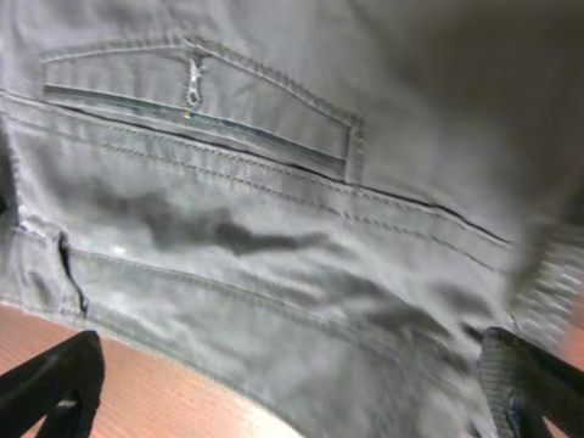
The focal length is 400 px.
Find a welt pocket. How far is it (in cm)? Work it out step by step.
Position in the image: (177, 85)
Edges: (194, 137), (219, 47)
Span in the image = √((219 − 194)² + (137 − 47)²) = 93 px
Actual span ≈ 3.6 cm
Depth = focal length × actual span ÷ span in the image = 400 × 3.6 ÷ 93 = 15.5 cm
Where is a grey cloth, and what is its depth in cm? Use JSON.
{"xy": [309, 178], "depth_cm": 14.7}
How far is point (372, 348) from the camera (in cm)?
16.1
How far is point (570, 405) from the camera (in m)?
0.067
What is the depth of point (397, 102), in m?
0.130
